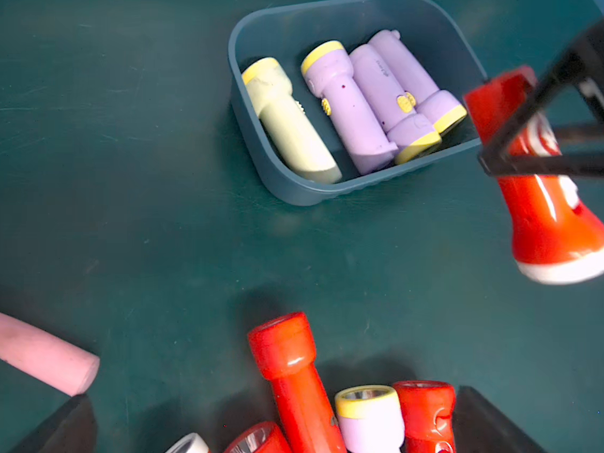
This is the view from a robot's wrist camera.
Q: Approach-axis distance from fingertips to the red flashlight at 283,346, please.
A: 4 in.
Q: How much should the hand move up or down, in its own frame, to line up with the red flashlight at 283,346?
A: 4 in down.
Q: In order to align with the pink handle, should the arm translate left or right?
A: Left.
